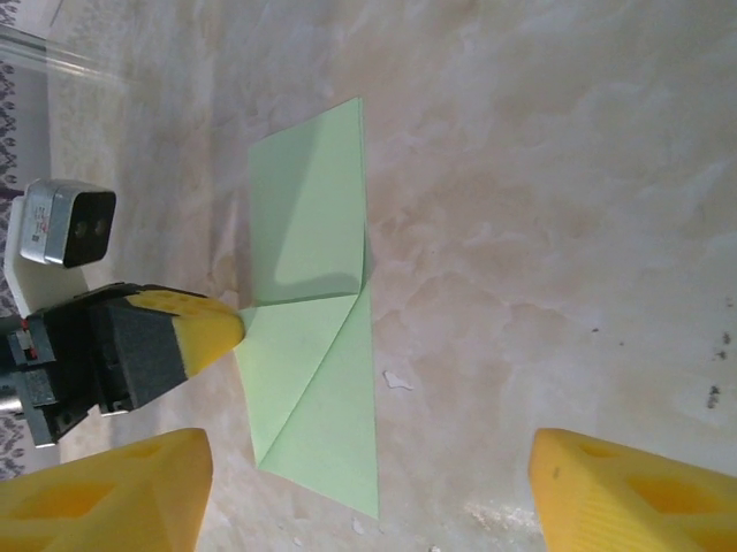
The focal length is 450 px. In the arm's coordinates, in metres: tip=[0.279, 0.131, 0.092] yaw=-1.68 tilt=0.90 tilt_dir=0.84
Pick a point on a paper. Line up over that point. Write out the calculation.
Paper: pixel (305, 362)
Going straight down, the gripper lands at: (546, 389)
Offset right in the picture ~ -0.131 m
Offset up in the picture ~ -0.004 m
Picture right, in the arm's axes = (cos(yaw), sin(yaw)) = (cos(-1.68), sin(-1.68)) = (-0.109, -0.994)
Picture up, in the arm's axes = (-sin(yaw), cos(yaw)) = (0.994, -0.109)
Move = offset right * picture right + offset up * picture up = -0.131 * (-0.109, -0.994) + (-0.004) * (0.994, -0.109) = (0.010, 0.131) m
New position = tip + move = (0.279, 0.131) + (0.010, 0.131) = (0.289, 0.262) m
Distance to move = sqrt(0.010**2 + 0.131**2) = 0.131 m
Lined up to begin with (within 0.02 m)? 0.131 >= 0.02, so no
